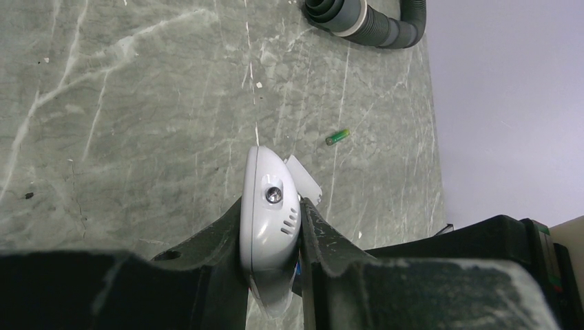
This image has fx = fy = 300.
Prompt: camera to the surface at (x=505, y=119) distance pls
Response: The range from the camera to the surface at (x=505, y=119) is 0.660 m.

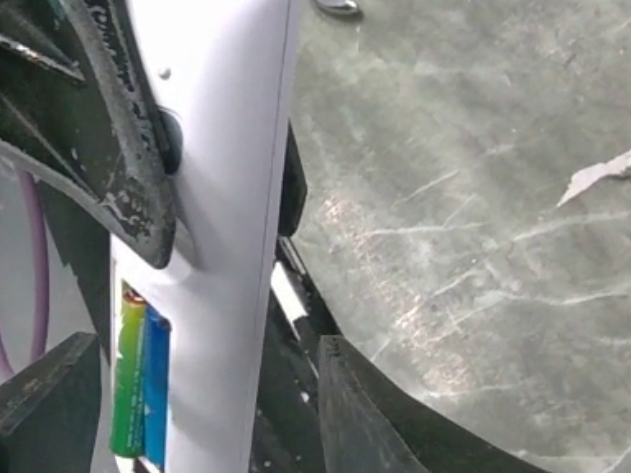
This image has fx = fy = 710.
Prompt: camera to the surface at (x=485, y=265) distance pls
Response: The range from the camera to the surface at (x=485, y=265) is 0.286 m.

